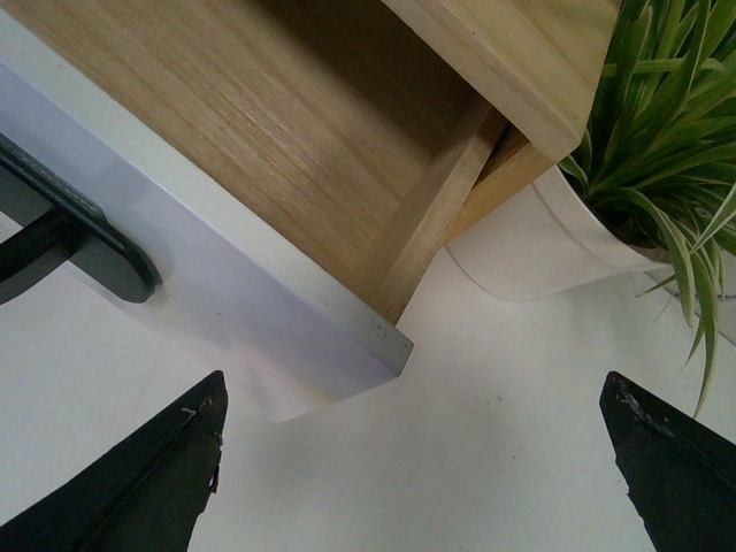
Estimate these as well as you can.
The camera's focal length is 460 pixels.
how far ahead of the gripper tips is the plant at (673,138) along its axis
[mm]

206 mm.

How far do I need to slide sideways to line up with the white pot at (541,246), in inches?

Right: 4.4 in.

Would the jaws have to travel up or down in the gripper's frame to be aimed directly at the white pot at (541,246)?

Down.

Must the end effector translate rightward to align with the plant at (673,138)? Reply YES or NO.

YES.

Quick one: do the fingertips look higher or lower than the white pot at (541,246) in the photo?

Lower.

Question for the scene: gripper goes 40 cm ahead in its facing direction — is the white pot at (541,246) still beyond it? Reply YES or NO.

NO.

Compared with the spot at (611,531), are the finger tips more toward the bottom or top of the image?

Top.

